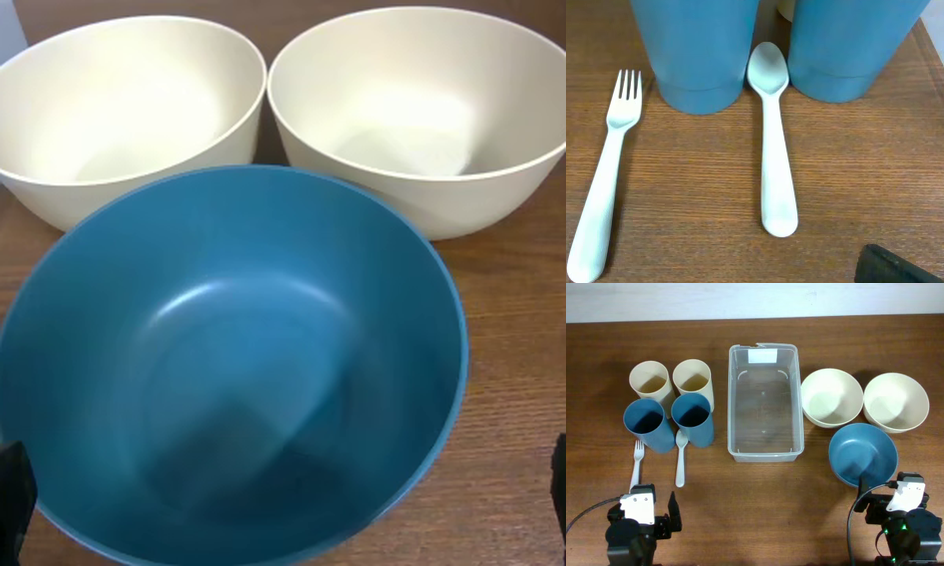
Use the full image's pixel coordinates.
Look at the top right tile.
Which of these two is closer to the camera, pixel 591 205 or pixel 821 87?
pixel 591 205

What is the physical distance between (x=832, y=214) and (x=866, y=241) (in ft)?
0.08

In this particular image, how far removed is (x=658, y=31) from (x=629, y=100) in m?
0.08

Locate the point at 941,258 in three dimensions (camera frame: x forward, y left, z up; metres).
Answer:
(0.207, -0.109, -0.069)

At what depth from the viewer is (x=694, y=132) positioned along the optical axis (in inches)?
9.42

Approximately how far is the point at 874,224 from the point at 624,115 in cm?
18.9

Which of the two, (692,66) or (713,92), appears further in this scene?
(713,92)

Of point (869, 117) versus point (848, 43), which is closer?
point (848, 43)

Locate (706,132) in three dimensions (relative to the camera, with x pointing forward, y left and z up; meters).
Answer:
(0.240, 0.037, 0.006)

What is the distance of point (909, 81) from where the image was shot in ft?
0.93

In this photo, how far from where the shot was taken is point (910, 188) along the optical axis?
231mm

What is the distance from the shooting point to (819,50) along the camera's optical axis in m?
0.23

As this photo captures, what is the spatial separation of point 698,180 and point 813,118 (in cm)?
10.0

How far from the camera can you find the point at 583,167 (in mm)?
214

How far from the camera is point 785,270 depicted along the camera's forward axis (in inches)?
7.58

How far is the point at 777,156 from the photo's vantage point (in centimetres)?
22.4

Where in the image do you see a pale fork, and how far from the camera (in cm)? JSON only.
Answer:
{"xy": [605, 193], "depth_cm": 19.5}

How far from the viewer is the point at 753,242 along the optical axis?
0.654ft
